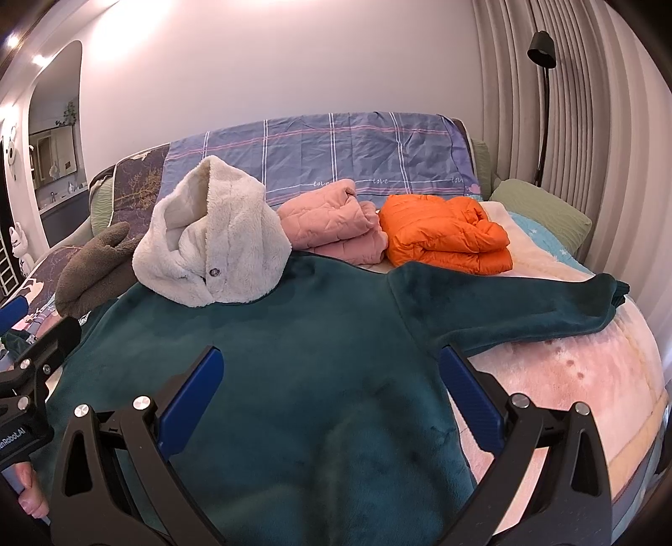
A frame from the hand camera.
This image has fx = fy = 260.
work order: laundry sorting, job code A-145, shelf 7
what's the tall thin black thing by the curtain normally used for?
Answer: lighting up the room
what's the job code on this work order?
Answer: the job code is A-145.
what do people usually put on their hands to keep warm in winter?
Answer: gloves or mittens
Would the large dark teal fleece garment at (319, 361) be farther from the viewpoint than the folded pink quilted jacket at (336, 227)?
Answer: No.
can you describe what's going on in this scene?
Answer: a dark teal garment is spread out in front of black gripper arms with blue pads. behind it are a fluffy cream garment and folded pink and orange puffy ones, on a piece of furniture covered with blankets. there's a pale wall, a curtain and a floor lamp in the background.
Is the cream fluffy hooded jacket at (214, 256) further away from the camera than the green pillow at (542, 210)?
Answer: No.
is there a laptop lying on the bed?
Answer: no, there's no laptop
